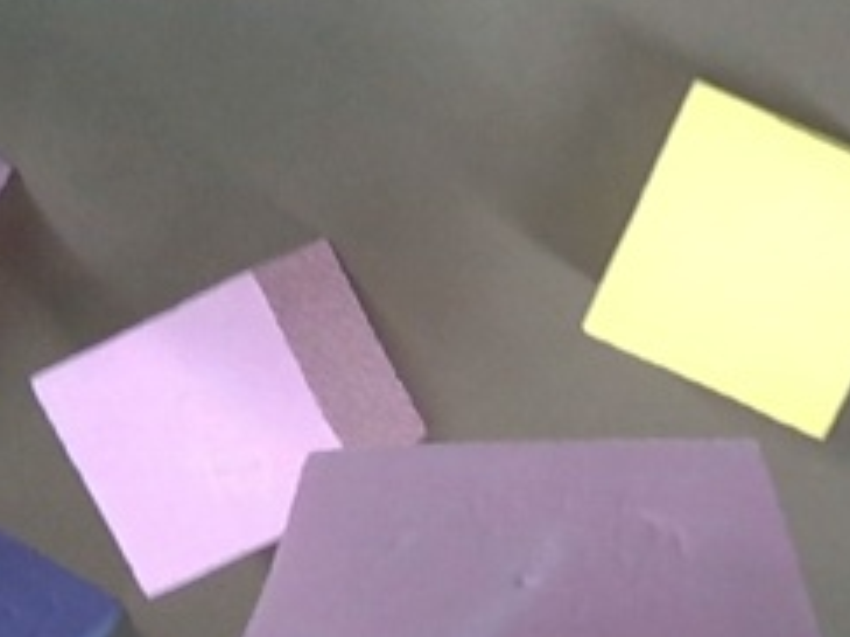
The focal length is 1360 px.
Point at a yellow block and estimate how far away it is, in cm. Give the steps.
Location: (771, 239)
Opposite edges: (705, 384), (818, 139)
Size in the image = √((818 − 705)² + (384 − 139)²) = 270 px
True size ≈ 6.1 cm
Depth = focal length × true size ÷ size in the image = 1360 × 6.1 ÷ 270 = 30.7 cm
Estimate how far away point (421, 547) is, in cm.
14.6
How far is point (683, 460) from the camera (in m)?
0.166
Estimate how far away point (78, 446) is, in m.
0.323
